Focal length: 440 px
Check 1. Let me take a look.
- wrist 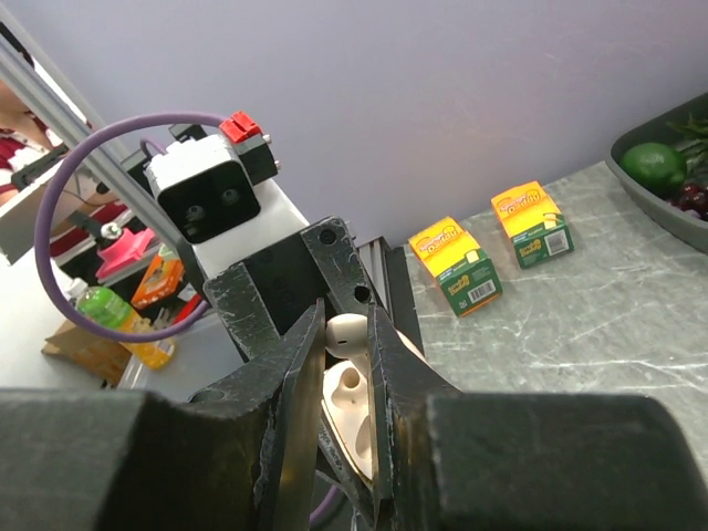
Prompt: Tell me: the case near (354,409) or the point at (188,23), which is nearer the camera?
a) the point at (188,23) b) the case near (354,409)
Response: b

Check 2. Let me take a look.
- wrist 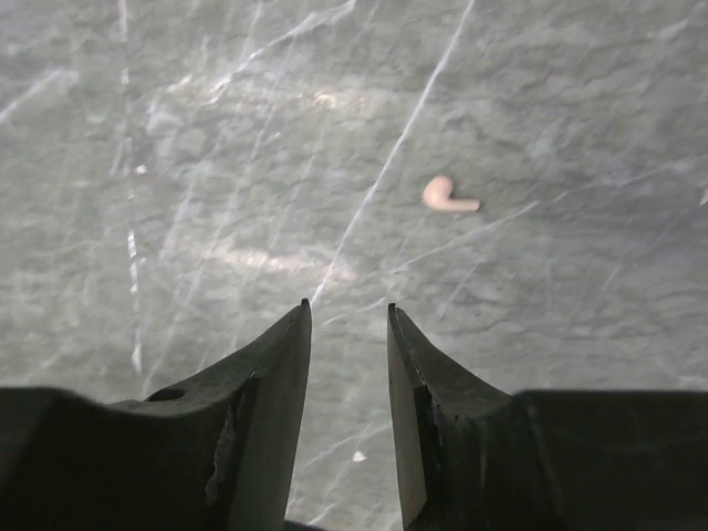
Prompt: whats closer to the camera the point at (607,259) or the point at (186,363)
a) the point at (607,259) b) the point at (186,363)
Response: a

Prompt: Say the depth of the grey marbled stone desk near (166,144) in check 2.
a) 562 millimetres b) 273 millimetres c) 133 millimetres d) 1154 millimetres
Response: b

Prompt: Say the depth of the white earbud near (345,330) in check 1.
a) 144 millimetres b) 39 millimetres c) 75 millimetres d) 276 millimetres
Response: a

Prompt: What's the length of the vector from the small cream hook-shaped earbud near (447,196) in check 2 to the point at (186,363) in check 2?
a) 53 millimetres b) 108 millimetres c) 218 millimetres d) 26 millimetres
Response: c

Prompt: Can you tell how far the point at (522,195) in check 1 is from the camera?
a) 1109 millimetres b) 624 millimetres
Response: b

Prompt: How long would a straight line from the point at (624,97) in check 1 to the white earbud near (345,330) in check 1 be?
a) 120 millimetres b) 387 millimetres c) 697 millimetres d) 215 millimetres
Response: c

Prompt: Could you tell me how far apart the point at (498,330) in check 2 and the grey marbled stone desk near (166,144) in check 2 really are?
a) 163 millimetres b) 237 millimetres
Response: b

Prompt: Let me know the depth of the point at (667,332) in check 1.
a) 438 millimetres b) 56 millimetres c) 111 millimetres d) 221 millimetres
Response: a

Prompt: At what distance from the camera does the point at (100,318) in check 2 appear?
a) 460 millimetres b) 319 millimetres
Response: b

